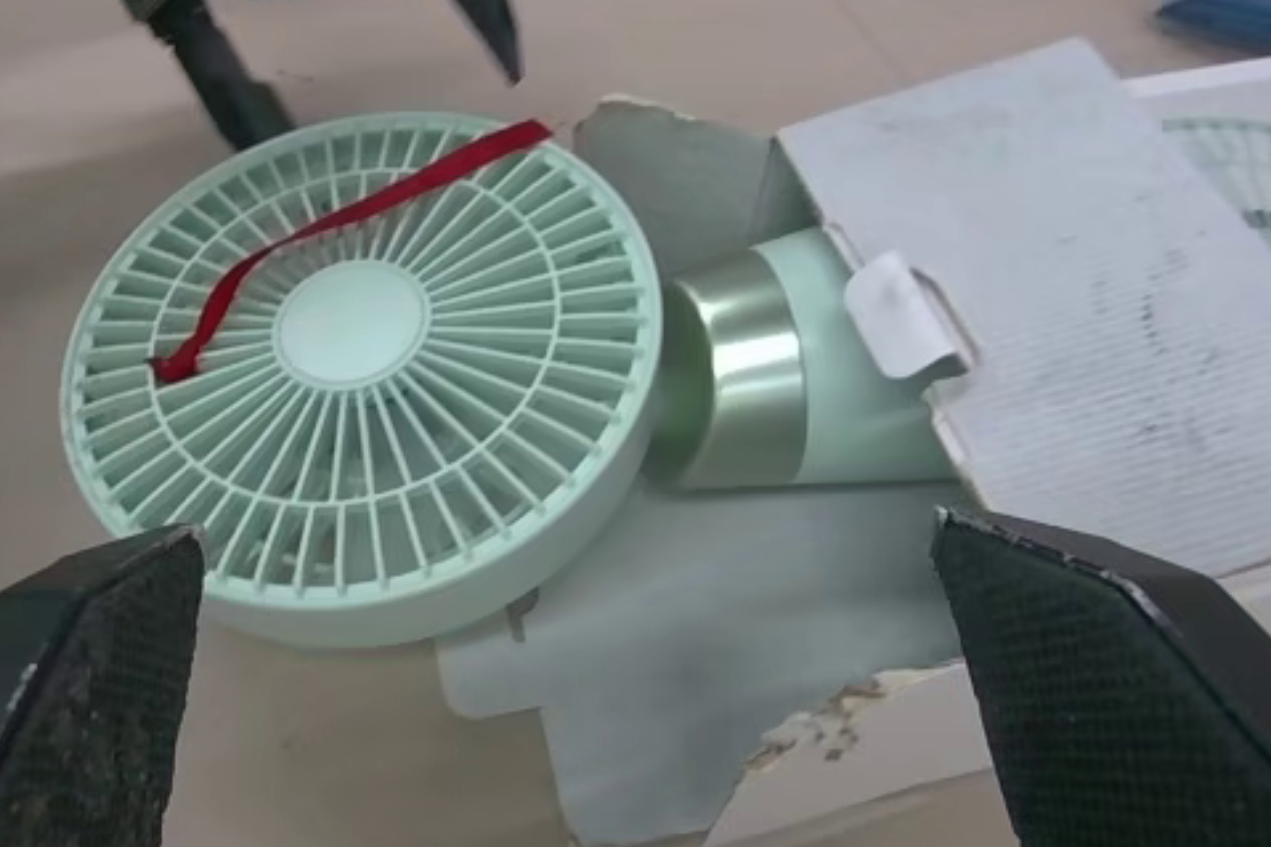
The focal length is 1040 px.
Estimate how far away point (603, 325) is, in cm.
21.5
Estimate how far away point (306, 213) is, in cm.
25.1
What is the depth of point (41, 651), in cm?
6.8
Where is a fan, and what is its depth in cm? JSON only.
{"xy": [404, 436], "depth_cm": 21.2}
